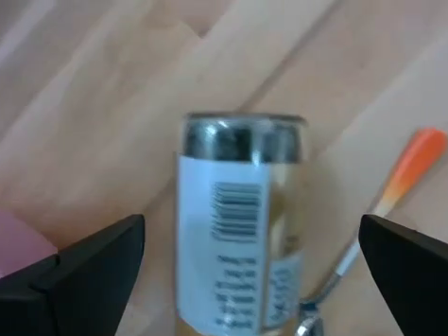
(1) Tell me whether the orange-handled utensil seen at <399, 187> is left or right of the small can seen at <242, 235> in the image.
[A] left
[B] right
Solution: B
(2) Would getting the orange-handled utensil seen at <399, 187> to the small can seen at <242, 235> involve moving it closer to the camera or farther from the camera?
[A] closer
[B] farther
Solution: A
